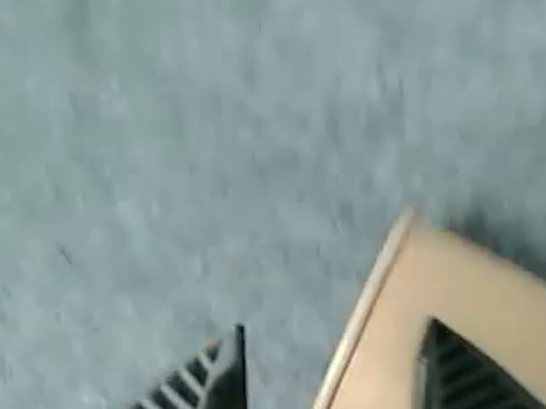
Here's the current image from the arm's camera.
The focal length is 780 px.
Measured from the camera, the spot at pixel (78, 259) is 26.7 cm away.
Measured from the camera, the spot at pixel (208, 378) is 11.2 cm away.
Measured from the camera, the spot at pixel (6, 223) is 27.7 cm away.
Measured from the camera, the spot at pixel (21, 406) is 26.0 cm away.
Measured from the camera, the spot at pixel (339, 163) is 25.2 cm away.
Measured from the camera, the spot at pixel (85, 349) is 25.8 cm away.
